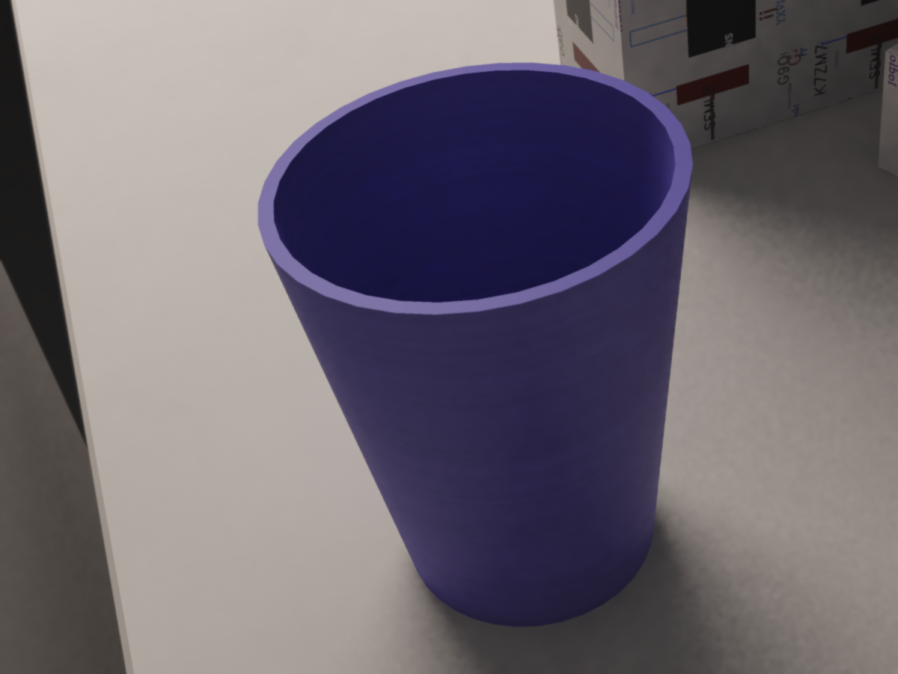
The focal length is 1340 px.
**Tell me the distance between the camera and pixel (645,159).**
Pixel (645,159) lies at roughly 260 mm from the camera.

**Tell me the distance between the camera and the cup located at (509,384).**
The cup located at (509,384) lies at roughly 229 mm from the camera.

**Tell me the distance between the camera and pixel (447,477).**
Pixel (447,477) lies at roughly 251 mm from the camera.

**Tell me the distance between the camera and pixel (545,34).**
Pixel (545,34) lies at roughly 485 mm from the camera.

**Tell me the distance between the camera and pixel (635,22).**
Pixel (635,22) lies at roughly 382 mm from the camera.

**Tell me the distance between the camera and pixel (708,558).**
Pixel (708,558) lies at roughly 294 mm from the camera.

